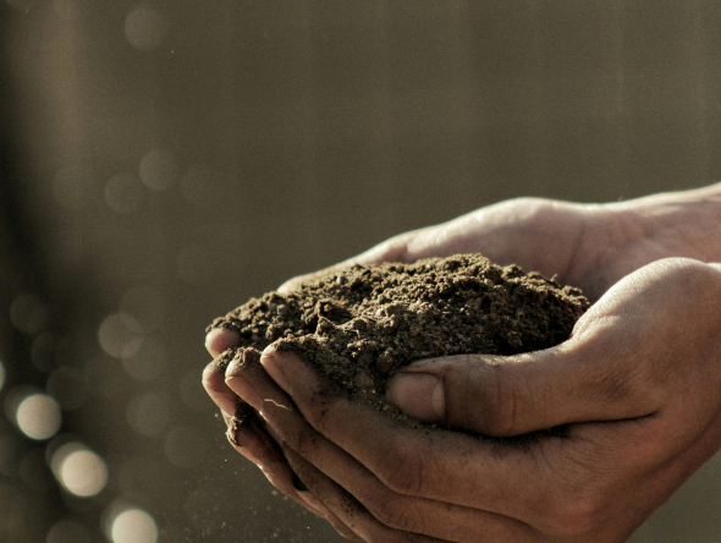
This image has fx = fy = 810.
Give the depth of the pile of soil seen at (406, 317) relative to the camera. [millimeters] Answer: Approx. 240 millimeters.
